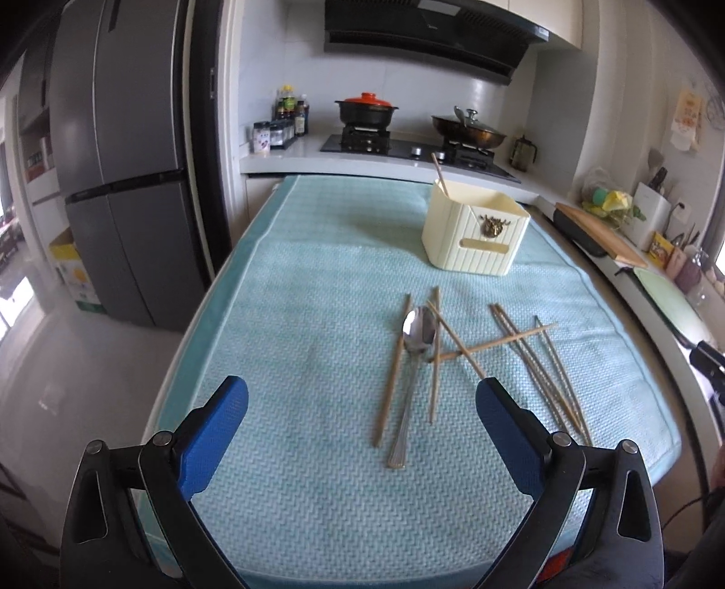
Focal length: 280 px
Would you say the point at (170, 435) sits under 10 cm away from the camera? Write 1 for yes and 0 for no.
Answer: 1
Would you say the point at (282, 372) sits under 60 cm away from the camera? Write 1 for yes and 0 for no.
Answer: 1
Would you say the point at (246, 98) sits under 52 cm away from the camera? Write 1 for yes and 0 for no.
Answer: 0
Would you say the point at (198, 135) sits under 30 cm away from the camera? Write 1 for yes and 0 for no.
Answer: 0
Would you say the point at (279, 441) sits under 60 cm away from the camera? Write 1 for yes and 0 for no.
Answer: 1
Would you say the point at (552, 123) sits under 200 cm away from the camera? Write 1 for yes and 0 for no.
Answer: 1
